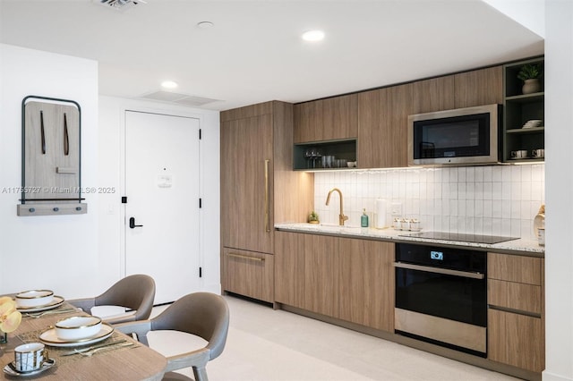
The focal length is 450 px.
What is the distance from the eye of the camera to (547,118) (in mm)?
3002

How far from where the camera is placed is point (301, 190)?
17.4 feet

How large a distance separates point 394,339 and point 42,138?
10.5 ft

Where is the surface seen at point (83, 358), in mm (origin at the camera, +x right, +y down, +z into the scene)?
(-715, 592, 1595)

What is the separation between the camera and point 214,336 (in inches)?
79.4

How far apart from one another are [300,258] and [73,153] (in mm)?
2453

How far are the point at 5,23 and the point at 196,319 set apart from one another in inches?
81.3

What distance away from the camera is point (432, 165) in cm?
394

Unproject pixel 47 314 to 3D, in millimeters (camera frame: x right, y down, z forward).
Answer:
(-1135, 590, 2152)

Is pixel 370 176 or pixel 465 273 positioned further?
pixel 370 176

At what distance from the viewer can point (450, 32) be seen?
2.81m

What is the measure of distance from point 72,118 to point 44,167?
41 cm

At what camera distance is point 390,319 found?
12.9 feet

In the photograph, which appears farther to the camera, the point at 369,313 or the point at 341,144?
the point at 341,144

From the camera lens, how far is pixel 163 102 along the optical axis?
514cm

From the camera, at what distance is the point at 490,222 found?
3.89 m

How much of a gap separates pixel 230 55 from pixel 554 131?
2.27 metres

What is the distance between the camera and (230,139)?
562cm

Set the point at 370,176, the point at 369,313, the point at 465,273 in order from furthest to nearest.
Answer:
the point at 370,176, the point at 369,313, the point at 465,273

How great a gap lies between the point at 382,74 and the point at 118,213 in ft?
10.2

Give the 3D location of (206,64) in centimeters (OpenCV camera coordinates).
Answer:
(-63, -99, 357)

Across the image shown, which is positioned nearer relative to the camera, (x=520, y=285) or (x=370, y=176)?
(x=520, y=285)

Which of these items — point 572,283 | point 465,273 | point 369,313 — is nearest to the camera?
point 572,283
